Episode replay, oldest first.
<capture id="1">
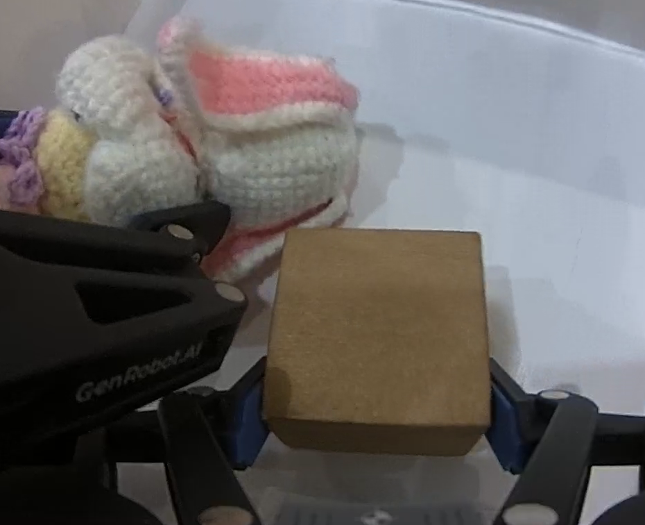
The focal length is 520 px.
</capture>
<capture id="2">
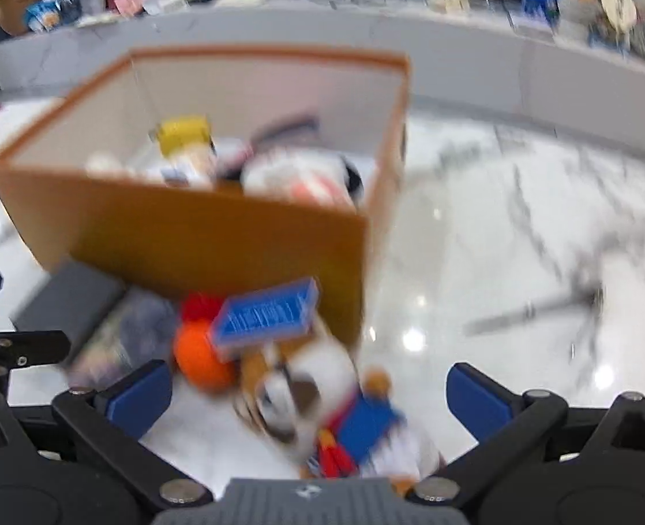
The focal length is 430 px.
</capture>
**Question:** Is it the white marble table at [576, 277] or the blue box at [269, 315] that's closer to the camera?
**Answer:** blue box

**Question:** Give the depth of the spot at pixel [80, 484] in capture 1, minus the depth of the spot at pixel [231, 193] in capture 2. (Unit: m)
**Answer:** -0.143

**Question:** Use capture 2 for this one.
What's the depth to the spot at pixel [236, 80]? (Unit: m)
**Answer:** 0.401

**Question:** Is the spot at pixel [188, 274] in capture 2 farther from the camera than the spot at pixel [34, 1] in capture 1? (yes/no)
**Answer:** yes

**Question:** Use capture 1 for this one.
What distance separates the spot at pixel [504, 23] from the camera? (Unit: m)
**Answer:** 0.193

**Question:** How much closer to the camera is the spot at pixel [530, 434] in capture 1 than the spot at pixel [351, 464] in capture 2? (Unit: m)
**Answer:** 0.107

